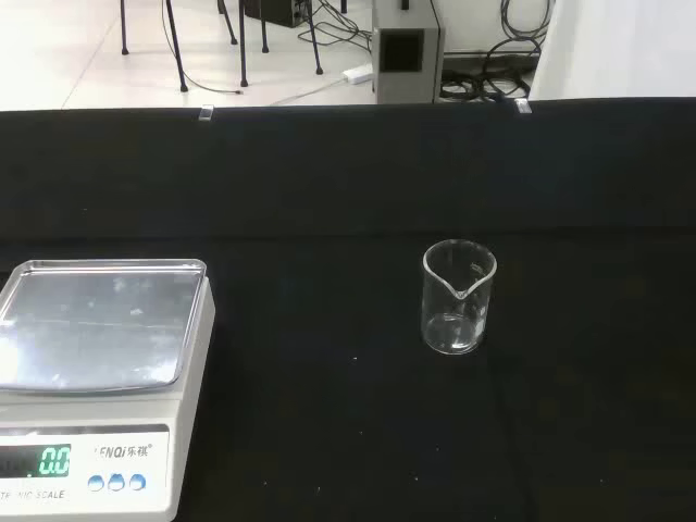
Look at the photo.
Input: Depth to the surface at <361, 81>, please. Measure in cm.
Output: I'd say 261.9 cm.
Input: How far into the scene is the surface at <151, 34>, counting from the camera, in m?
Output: The depth is 3.006 m.
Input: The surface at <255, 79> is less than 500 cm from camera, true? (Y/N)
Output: Y
